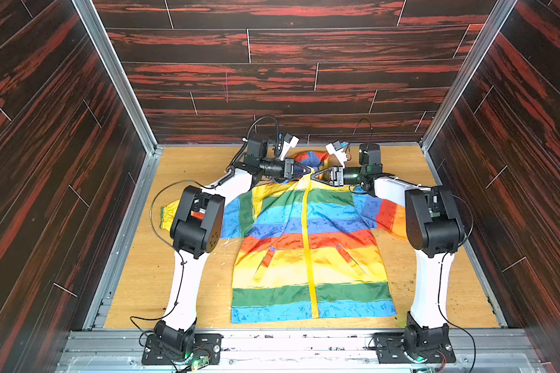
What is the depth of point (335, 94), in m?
1.050
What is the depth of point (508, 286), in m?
0.829
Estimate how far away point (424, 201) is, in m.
0.597
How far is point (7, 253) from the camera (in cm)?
59.0
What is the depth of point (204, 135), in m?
1.226
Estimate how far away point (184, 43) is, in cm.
90.5
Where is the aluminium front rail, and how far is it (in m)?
(84, 356), 0.744 m
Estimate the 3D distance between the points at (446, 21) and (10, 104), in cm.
113.4
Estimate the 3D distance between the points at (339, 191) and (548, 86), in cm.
60.5
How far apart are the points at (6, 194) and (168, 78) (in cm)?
58.6
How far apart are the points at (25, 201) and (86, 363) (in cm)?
43.8
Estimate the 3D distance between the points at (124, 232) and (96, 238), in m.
0.124
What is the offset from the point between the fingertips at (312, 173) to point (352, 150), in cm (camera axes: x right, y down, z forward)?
12.4, -7.4, -1.2
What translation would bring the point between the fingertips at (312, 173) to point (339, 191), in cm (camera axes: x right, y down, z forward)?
11.1, 6.3, 10.3
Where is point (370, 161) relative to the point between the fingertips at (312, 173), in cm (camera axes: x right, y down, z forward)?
16.1, -3.7, -7.2
